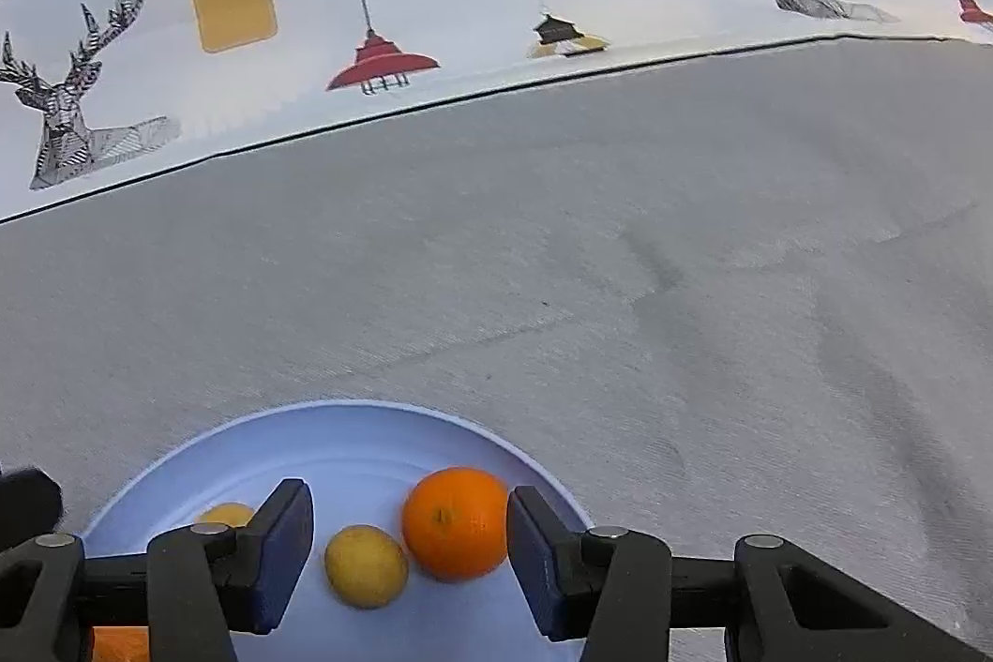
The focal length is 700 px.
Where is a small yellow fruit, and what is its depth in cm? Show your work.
Location: (362, 558)
Opposite edges: (334, 536), (395, 597)
Span in pixels = √((395 - 334)² + (597 - 536)²) = 86 px
Real span ≈ 2.9 cm
Distance from the camera = focal length × real span / span in pixels = 700 × 2.9 / 86 = 23.6 cm
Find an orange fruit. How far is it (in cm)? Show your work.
Location: (456, 507)
Opposite edges: (453, 580), (455, 467)
Span in pixels = √((455 - 453)² + (580 - 467)²) = 113 px
Real span ≈ 3.8 cm
Distance from the camera = focal length × real span / span in pixels = 700 × 3.8 / 113 = 23.5 cm
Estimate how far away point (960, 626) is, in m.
0.173
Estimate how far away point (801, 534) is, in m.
0.215
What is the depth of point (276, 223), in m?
0.385
